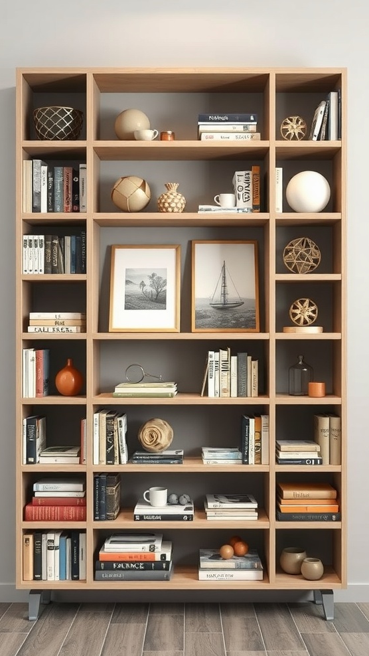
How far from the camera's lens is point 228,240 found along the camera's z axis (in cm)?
318

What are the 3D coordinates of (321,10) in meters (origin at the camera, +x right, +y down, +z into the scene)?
(0.63, -1.46, 3.18)

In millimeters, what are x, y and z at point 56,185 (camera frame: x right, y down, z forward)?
(-559, -623, 3009)

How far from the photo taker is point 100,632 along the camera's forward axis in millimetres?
2808

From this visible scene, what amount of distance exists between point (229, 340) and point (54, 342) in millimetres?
816

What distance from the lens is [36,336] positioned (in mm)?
2947

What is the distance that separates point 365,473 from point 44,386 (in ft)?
4.97

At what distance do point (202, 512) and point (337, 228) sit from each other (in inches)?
55.2

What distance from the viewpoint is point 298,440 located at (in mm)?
3142

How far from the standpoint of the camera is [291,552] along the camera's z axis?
3022 millimetres

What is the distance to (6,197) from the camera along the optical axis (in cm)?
319

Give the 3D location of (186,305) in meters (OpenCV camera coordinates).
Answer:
(0.01, -0.10, 3.20)

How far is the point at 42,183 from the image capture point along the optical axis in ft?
9.81

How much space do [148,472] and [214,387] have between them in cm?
53

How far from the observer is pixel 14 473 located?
320 cm

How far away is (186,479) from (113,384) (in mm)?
559

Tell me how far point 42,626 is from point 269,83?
249 cm

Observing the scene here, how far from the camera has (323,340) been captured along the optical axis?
3.20 metres
